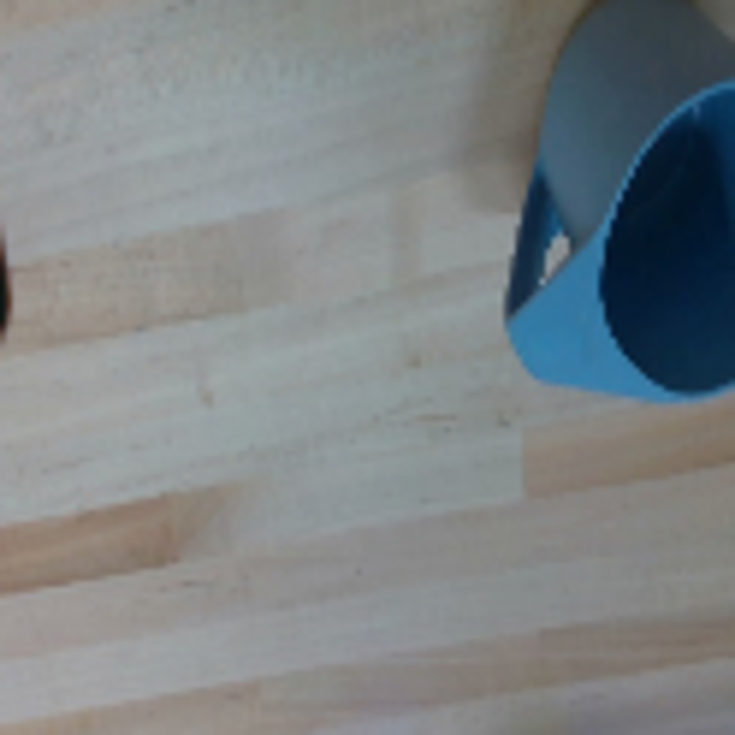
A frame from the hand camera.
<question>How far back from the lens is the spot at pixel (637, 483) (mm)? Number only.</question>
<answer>393</answer>
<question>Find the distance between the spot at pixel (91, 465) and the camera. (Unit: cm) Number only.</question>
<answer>37.8</answer>
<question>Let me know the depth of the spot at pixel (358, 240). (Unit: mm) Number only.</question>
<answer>334</answer>
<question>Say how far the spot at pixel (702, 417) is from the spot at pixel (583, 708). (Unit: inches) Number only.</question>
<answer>6.7</answer>
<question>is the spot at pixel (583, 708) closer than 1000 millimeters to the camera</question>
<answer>Yes</answer>
